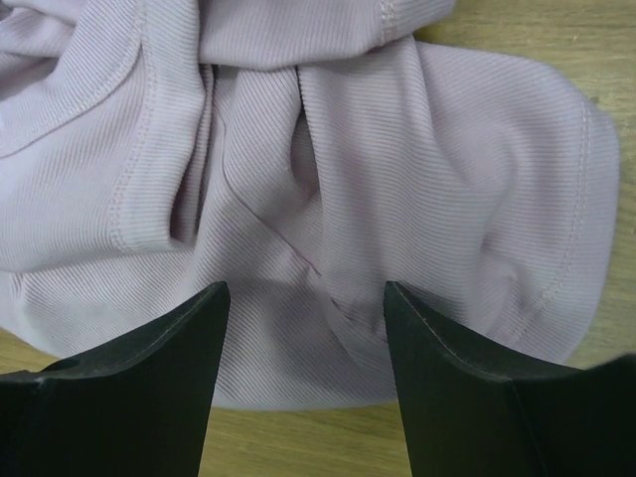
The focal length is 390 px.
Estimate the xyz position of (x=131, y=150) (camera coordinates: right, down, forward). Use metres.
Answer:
(-0.073, -0.035, 0.150)

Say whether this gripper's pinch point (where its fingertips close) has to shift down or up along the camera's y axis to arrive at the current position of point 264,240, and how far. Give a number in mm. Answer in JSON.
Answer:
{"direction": "up", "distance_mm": 20}

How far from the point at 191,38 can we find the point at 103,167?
2.40 inches

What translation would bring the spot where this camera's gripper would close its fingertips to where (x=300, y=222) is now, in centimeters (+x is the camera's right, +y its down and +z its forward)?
(-0.2, -2.7, 0.7)

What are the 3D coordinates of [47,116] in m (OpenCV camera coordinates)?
(-0.108, -0.049, 0.152)

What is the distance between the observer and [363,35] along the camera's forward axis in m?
0.120

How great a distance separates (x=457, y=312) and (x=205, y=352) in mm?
86

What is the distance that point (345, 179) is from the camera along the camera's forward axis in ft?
0.458

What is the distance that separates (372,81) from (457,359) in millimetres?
97

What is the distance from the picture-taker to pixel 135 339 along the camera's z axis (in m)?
0.092

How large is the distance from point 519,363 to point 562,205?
7.7 centimetres

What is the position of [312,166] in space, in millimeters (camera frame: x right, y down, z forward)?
(-3, -27, 142)

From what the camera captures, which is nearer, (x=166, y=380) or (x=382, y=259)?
(x=166, y=380)

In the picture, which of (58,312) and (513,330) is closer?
(513,330)

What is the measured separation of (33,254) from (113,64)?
84 millimetres

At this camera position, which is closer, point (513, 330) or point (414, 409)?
point (414, 409)

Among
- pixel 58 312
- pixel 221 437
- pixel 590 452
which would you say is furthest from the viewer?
pixel 221 437

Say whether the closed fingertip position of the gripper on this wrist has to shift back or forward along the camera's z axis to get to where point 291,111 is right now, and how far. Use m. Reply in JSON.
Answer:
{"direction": "back", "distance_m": 0.019}

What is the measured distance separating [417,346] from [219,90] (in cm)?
11.5

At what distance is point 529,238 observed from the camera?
134mm

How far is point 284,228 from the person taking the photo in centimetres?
15.6

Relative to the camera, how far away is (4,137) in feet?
0.527

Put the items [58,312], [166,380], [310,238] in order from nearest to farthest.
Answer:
1. [166,380]
2. [310,238]
3. [58,312]

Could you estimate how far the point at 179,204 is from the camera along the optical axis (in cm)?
15.0

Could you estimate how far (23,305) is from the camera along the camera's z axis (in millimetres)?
173

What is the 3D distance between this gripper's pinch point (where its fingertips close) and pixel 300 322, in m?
0.015

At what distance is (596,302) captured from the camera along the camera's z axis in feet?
0.423
